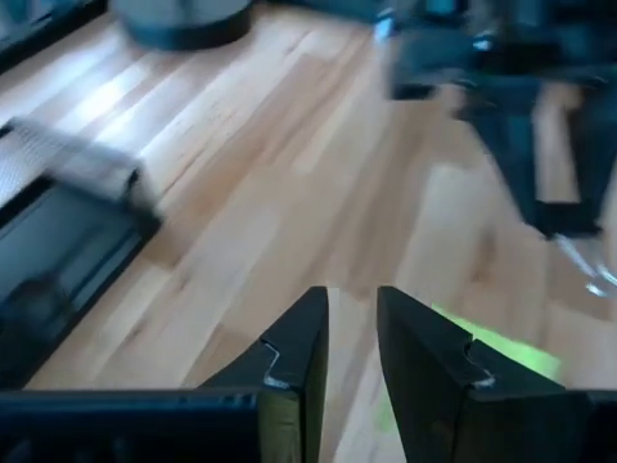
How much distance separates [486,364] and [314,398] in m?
0.03

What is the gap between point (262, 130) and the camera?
0.38m

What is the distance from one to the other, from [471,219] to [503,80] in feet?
0.43

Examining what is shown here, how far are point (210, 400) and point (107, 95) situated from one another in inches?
17.26

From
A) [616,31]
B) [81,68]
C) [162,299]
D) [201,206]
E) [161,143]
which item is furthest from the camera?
[81,68]

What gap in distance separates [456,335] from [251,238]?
0.763ft

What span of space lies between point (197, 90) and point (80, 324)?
25.4 centimetres

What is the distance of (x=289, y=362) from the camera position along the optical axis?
0.214 ft

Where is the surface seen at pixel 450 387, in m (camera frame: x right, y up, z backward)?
(0.021, -0.023, -0.062)

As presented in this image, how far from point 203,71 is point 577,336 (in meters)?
0.41

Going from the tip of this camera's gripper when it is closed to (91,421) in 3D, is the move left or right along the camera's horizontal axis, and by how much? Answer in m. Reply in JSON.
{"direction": "left", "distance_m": 0.032}

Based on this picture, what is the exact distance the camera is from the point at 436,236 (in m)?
0.30

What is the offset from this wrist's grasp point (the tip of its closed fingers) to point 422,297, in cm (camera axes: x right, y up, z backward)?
(6.1, -2.3, -16.0)

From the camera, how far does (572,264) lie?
0.29 m

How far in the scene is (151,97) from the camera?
40.5 cm

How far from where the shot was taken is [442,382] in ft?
0.21

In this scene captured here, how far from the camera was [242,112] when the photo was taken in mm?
392

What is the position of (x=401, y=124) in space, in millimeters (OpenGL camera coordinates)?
(86, 99, -384)

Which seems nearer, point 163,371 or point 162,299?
point 163,371

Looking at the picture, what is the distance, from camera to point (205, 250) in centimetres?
29.2

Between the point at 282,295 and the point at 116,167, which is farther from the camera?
the point at 116,167

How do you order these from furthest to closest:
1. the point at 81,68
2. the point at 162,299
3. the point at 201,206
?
the point at 81,68 → the point at 201,206 → the point at 162,299

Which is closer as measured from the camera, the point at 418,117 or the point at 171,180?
the point at 171,180

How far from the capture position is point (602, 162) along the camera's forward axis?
21.2 cm

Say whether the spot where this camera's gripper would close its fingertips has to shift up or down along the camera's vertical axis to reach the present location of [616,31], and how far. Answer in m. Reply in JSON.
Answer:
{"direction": "up", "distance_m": 0.116}

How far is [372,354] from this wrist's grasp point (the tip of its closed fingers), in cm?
14.8

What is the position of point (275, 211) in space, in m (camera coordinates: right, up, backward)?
(-0.024, 0.015, -0.314)
